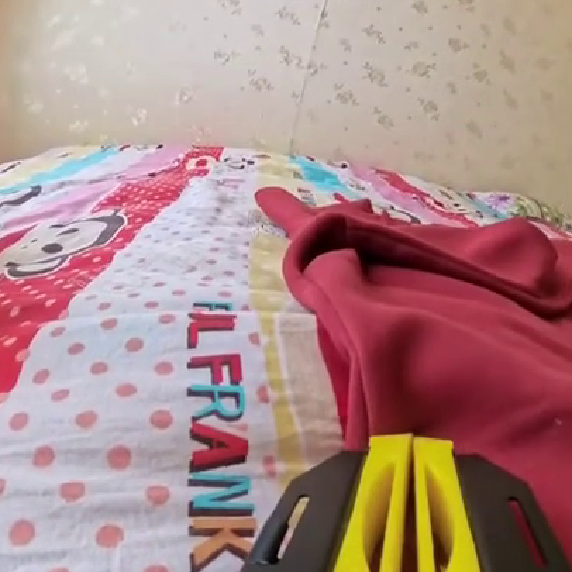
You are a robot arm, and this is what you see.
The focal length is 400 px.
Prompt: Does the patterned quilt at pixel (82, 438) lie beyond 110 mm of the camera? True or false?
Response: true

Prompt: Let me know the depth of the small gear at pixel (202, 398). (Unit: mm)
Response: not in frame

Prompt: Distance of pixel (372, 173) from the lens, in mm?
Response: 1526 mm

